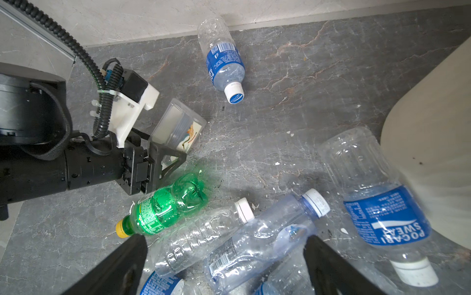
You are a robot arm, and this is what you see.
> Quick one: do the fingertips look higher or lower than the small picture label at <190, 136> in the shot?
lower
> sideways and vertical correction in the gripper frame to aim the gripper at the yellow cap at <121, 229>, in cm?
17.0 cm left and 15.0 cm down
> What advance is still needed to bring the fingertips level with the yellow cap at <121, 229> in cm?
about 12.9 cm
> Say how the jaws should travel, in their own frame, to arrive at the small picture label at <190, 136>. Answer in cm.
5.5 cm left, 2.1 cm down and 19.6 cm forward
